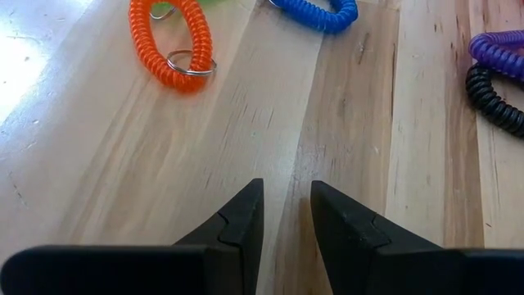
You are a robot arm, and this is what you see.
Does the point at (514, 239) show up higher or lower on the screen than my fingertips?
The point at (514, 239) is lower in the picture.
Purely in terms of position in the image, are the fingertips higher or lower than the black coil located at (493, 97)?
The fingertips are lower in the image.
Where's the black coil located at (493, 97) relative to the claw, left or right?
Looks like right.
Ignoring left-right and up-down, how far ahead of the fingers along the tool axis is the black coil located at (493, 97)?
About 39 mm.
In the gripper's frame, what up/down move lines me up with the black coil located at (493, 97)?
Go 35 mm up.
